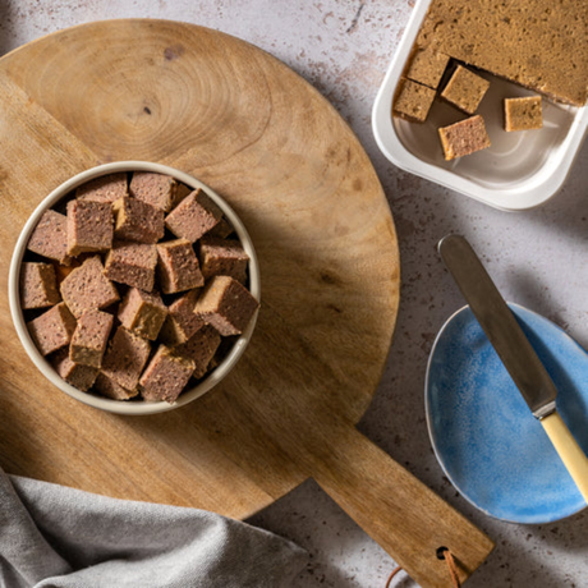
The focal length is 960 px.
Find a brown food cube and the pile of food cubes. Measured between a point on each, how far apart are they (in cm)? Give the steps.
Brown food cube: at (226, 306), depth ≈ 48.1 cm
Pile of food cubes: at (136, 286), depth ≈ 48.4 cm
Difference in the image plane ≈ 4.7 cm
Depth difference = 48.4 - 48.1 = 0.3 cm
Straight-line distance = sqrt(difference in the image plane^2 + depth difference^2) = sqrt(4.7^2 + 0.3^2) = 4.7 cm
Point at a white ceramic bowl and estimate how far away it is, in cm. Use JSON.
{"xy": [49, 368], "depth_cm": 48.6}
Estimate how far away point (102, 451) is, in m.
0.532
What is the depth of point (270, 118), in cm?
53.3
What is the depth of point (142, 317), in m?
0.479
